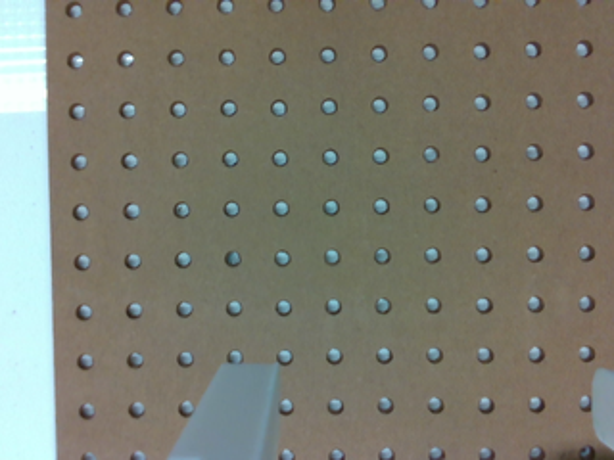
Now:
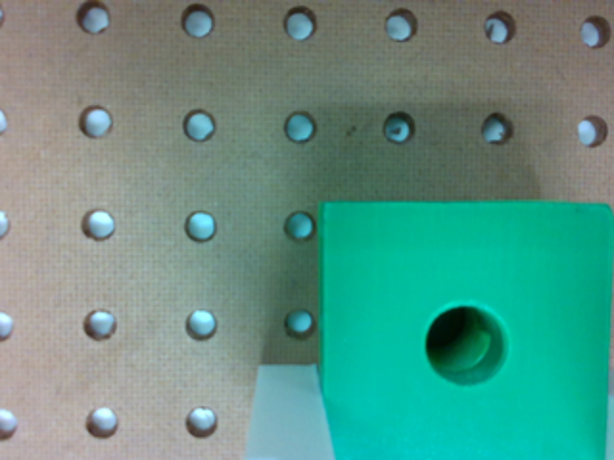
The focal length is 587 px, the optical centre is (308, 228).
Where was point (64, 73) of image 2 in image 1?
[422, 432]
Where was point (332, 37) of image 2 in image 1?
[553, 410]
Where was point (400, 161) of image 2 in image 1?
out of view
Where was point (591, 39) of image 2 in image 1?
out of view
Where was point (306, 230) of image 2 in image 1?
out of view
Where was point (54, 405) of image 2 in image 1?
out of view
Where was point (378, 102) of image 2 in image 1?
[577, 441]
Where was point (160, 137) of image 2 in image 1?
out of view
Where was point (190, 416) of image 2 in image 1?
out of view
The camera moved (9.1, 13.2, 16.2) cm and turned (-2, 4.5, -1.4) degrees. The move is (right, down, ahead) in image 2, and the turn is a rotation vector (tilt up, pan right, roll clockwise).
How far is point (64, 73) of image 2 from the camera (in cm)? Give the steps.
In image 1: (422, 432)
Lens distortion: small
With the camera's turn undone = (422, 432) rotated by (2, -4.5, 1.4) degrees = (369, 409)
Parallax in y = 409 − 73 = 336 px
Pixels from centre = 409 − 228 = 181 px
Depth = (focal length × move down − pixels from centre × move ahead) ÷ parallax = (587 × 13.2 − 181 × 16.2) ÷ 336 = (7748.4 − 2932.2) ÷ 336 = 4816.2 ÷ 336 = 14.3 cm
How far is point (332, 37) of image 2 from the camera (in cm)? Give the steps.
In image 1: (553, 410)
Lens distortion: small
With the camera's turn undone = (553, 410) rotated by (2, -4.5, 1.4) degrees = (494, 388)
Parallax in y = 388 − 37 = 351 px
Pixels from centre = 388 − 228 = 160 px
Depth = (focal length × move down − pixels from centre × move ahead) ÷ parallax = (587 × 13.2 − 160 × 16.2) ÷ 351 = (7748.4 − 2592) ÷ 351 = 5156.4 ÷ 351 = 14.7 cm
